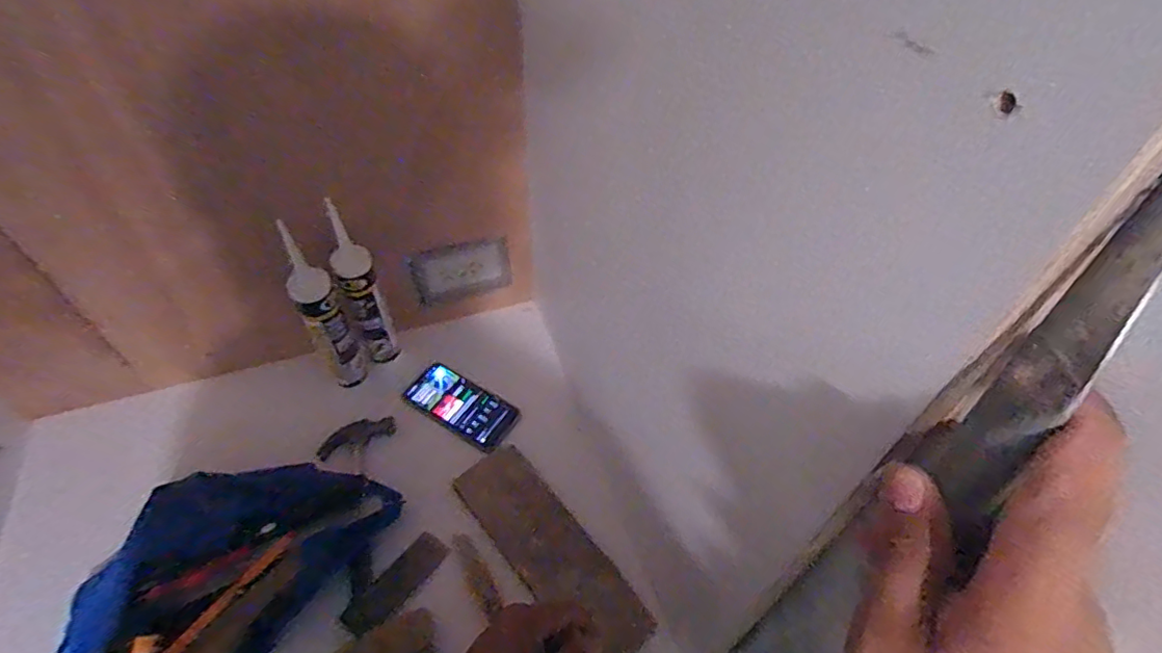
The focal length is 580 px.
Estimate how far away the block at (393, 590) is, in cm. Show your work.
Opposite edges: (347, 630), (441, 542)
True span across the line of sight ≈ 15.4 cm
Span in pixels = √((441 − 347)² + (630 − 542)²) = 129 px
Distance from the camera = focal length × true span / span in pixels = 580 × 15.4 / 129 = 69.2 cm
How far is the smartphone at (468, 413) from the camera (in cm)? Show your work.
Opposite edges: (415, 378), (507, 436)
True span across the line of sight ≈ 15.9 cm
Span in pixels = √((507 − 415)² + (436 − 378)²) = 109 px
Distance from the camera = focal length × true span / span in pixels = 580 × 15.9 / 109 = 84.6 cm
